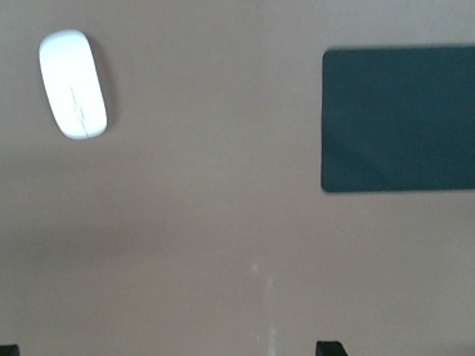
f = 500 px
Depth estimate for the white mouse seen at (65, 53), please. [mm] 537mm
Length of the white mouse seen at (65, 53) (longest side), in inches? 4.6in
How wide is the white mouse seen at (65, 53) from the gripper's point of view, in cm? 6.1cm
